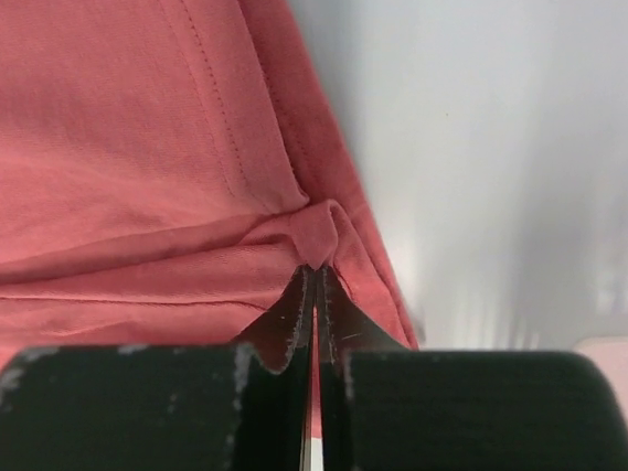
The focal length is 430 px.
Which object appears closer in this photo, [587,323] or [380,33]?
[380,33]

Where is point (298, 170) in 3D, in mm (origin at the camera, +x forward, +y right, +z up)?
(140, -5, 21)

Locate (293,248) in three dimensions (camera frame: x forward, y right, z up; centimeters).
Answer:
(15.2, -0.7, -0.5)

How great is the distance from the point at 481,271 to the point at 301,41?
0.105 meters

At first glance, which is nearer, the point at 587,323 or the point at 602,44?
the point at 602,44

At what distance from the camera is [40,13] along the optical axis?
116mm

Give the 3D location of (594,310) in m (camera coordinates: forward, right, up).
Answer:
(0.166, 0.112, -0.030)

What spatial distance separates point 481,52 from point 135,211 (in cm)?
12.1

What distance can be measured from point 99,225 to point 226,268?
0.047m

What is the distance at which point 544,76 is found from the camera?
0.123 meters

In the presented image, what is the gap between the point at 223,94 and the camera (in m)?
0.124

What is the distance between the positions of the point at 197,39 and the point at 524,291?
0.481ft

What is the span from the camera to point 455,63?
0.124m

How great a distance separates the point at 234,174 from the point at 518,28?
0.306 feet

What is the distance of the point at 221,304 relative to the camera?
0.165 meters

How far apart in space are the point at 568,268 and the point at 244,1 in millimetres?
144

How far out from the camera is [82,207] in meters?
0.146

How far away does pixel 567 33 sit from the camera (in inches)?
4.62

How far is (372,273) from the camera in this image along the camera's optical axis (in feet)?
0.529

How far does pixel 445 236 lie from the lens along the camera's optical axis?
0.154 metres
